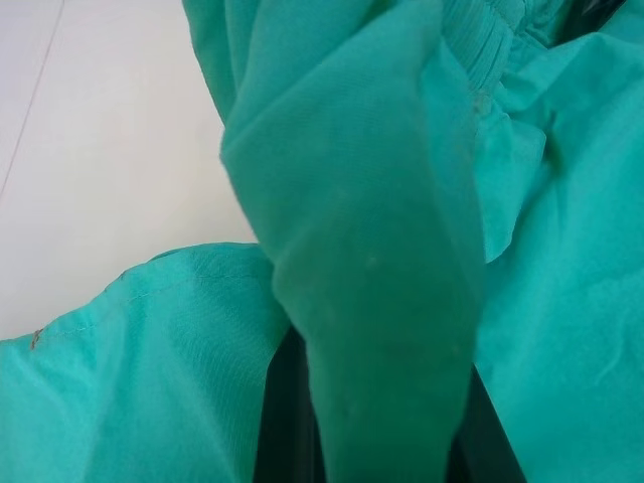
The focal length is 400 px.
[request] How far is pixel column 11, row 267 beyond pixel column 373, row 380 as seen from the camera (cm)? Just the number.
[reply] 15.1
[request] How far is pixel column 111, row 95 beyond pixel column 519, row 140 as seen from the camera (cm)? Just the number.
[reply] 18.1
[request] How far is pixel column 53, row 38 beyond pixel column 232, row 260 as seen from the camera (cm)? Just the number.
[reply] 22.9
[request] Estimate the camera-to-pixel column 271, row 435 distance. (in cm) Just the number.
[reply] 6.0
